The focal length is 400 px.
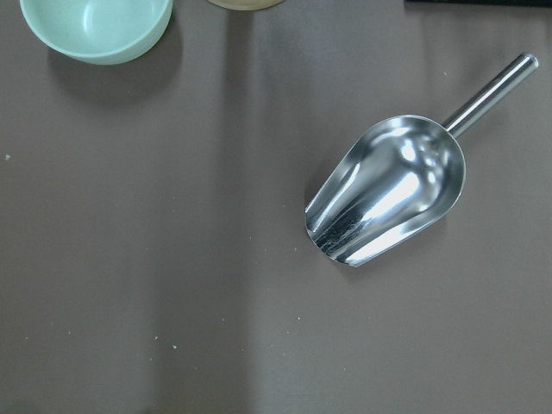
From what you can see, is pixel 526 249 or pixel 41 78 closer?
pixel 526 249

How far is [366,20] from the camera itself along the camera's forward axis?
0.395 meters

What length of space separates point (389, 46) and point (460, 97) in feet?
0.278

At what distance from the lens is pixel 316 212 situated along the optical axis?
363mm

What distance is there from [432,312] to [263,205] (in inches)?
7.28

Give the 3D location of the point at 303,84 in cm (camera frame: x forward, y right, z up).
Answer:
(39.0, 2.6, 11.9)

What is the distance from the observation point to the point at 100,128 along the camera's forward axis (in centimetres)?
39.1

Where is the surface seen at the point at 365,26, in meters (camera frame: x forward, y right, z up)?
(0.395, 0.087, 0.178)

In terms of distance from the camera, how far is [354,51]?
0.392 m

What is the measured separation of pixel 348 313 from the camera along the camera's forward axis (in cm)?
36.9

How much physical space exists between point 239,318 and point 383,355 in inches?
5.36

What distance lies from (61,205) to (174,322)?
15.7cm

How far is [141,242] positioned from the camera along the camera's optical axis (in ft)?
1.244

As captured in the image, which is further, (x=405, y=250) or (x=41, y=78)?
(x=41, y=78)

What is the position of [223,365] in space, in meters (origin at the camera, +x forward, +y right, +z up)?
(0.367, -0.049, -0.147)

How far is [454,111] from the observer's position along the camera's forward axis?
0.385m

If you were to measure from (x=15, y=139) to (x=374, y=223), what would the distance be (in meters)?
0.356

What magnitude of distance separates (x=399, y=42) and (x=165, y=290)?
1.082ft

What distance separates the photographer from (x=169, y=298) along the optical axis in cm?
37.4

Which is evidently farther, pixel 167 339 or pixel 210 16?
pixel 210 16

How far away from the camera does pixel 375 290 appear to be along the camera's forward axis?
0.370m
